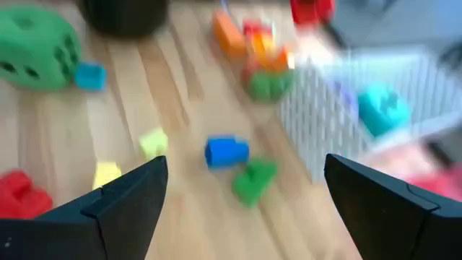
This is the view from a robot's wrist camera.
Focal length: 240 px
If the arm swaps the places of the blue brick at <90, 74> and the green brick at <250, 183>, which way does the green brick at <250, 183> travel in the image, left or right? left
For someone opposite the camera, to bring the blue brick at <90, 74> closer to the green brick at <250, 183>, should I say move it to your left or right? left
